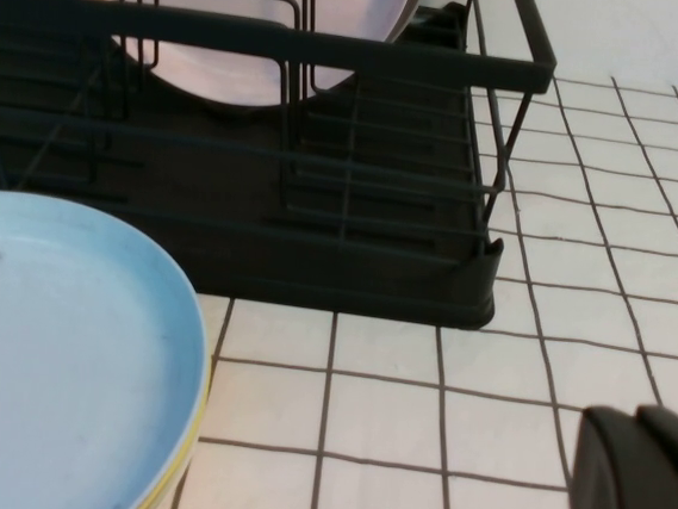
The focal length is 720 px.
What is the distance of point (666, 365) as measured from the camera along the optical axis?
0.37m

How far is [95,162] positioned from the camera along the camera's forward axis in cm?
38.9

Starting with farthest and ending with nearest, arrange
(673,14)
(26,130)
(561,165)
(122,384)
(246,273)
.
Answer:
(673,14) → (561,165) → (26,130) → (246,273) → (122,384)

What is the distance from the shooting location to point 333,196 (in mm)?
402

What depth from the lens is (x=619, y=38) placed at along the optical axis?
1.947 ft

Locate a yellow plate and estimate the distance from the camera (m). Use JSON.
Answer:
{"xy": [175, 467], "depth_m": 0.250}

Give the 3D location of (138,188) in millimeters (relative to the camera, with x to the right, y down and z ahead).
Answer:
(-107, -35, 385)

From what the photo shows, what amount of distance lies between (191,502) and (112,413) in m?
0.05

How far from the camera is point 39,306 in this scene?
1.035 ft

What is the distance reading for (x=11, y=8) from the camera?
0.28 metres

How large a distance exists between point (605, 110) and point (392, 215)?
0.26m

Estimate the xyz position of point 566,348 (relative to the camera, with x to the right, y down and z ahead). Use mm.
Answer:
(115, 48, 365)

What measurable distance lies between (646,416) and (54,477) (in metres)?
0.22

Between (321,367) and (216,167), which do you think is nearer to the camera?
(321,367)

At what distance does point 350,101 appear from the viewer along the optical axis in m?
0.49

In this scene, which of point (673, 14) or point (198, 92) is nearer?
point (198, 92)

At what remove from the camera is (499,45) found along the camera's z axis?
60.5 cm

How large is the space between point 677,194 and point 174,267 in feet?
1.15
